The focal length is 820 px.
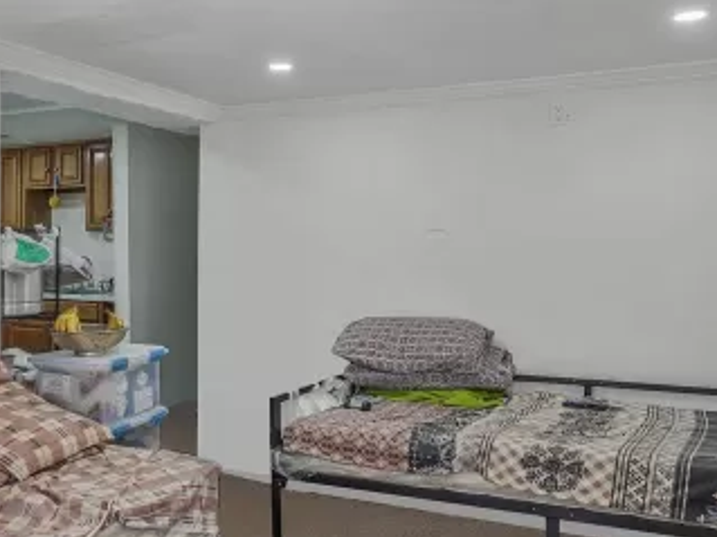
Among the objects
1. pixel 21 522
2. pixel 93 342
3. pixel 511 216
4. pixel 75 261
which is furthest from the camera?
pixel 75 261

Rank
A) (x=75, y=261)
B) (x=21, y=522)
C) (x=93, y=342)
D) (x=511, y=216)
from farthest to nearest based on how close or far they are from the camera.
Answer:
(x=75, y=261) > (x=511, y=216) > (x=93, y=342) > (x=21, y=522)

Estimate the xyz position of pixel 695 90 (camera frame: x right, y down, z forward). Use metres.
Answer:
(1.55, -0.83, 4.10)

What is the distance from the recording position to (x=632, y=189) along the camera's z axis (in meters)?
4.23

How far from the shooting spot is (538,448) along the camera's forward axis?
3.29 metres

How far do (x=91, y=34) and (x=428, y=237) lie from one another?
213 cm

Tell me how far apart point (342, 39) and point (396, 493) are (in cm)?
193

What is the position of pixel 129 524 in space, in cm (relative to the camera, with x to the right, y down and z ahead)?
(-71, 79, 247)

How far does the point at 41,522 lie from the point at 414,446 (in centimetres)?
160

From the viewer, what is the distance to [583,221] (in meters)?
4.32

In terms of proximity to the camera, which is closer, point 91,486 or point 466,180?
point 91,486

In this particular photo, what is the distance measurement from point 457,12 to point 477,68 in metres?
0.98

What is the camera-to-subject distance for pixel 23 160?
6210 millimetres

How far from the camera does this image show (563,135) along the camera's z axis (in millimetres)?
4351

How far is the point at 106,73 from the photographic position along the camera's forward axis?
13.2ft

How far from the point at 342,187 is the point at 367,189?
0.15 meters

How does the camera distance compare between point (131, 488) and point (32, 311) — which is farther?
point (32, 311)

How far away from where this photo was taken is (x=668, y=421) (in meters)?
3.75

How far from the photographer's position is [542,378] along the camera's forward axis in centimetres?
432

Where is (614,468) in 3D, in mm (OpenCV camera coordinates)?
(921, 734, 3172)

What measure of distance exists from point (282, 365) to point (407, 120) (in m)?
1.61

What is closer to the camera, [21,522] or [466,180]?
[21,522]

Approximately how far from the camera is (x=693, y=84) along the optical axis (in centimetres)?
410
